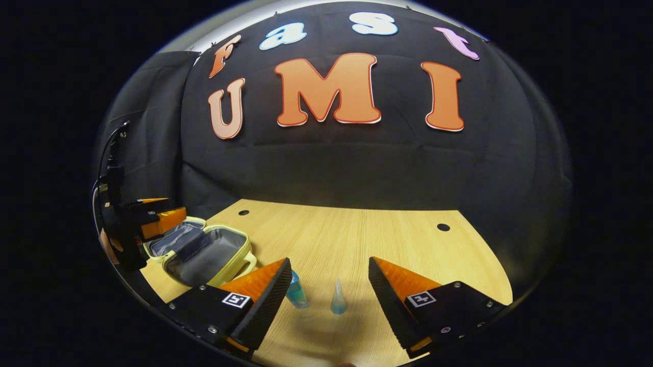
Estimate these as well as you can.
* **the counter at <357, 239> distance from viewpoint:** 49.1 centimeters
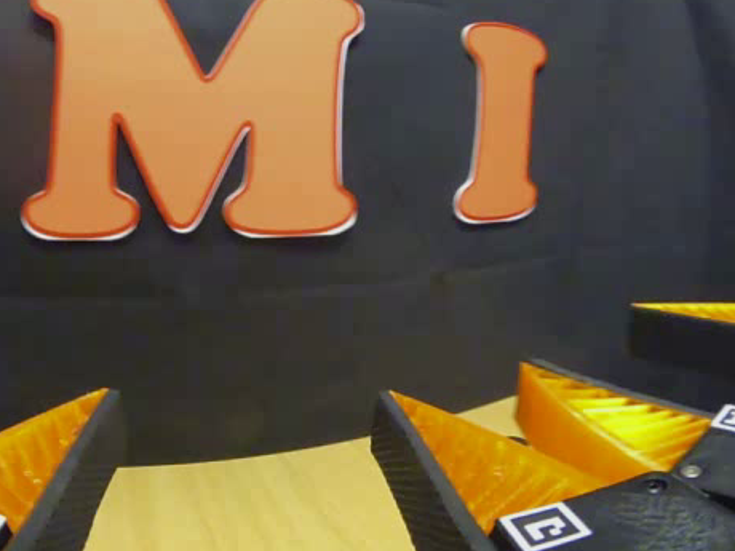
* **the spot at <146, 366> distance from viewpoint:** 57.8 centimeters
